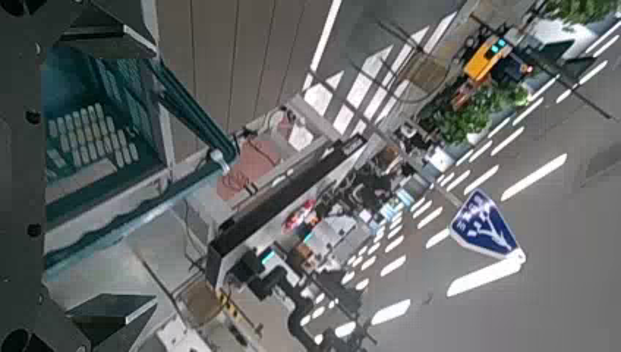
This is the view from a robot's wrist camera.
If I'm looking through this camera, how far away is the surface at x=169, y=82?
I'd say 27.2 cm.

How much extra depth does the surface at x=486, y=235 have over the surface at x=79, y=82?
158.6 cm farther.

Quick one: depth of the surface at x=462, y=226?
Around 196.8 cm.

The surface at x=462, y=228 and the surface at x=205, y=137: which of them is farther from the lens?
I think the surface at x=462, y=228.

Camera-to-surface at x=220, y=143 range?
The surface at x=220, y=143 sits about 26.7 cm away.

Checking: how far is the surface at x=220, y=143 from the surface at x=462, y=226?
Roughly 200.2 cm.

